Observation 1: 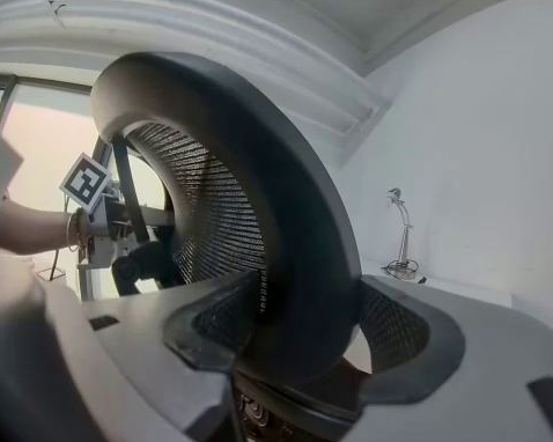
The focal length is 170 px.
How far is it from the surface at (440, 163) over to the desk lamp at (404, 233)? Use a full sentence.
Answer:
Measured point to point, the surface at (440, 163) and the desk lamp at (404, 233) are 42.0 centimeters apart.
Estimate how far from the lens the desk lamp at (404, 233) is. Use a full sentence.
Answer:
Measured from the camera, the desk lamp at (404, 233) is 69.5 centimeters away.
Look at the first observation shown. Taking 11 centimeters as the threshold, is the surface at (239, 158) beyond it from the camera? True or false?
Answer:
false
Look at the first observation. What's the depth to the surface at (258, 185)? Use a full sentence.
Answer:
Looking through the camera, the surface at (258, 185) is about 8.5 centimeters away.
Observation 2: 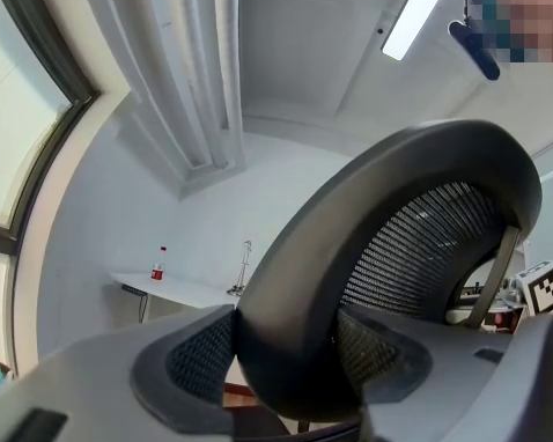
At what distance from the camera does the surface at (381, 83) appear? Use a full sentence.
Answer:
The camera sees the surface at (381, 83) at a depth of 166.2 centimeters.
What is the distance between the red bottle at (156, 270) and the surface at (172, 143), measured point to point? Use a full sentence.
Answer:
The segment joining the red bottle at (156, 270) and the surface at (172, 143) has a length of 99.1 centimeters.
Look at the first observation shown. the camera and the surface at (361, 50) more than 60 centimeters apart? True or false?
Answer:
true
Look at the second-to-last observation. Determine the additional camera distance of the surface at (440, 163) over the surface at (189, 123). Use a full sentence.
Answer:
Subtracting the depth of the surface at (189, 123) from that of the surface at (440, 163) gives 53.0 centimeters.
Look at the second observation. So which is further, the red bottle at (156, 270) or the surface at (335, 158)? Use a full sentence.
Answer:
Of the red bottle at (156, 270) and the surface at (335, 158), the camera is farther from the surface at (335, 158).
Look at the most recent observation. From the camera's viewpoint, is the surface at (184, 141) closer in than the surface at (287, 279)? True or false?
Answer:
false
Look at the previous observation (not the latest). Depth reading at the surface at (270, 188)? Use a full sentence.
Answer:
The camera is separated from the surface at (270, 188) by 8.2 centimeters.
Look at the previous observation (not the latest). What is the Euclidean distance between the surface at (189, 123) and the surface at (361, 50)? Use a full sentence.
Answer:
Between the surface at (189, 123) and the surface at (361, 50), the distance is 239.1 centimeters.
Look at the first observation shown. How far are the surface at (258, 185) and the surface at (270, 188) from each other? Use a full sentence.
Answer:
The estimated distance from the surface at (270, 188) to the surface at (258, 185) is 0.7 centimeters.
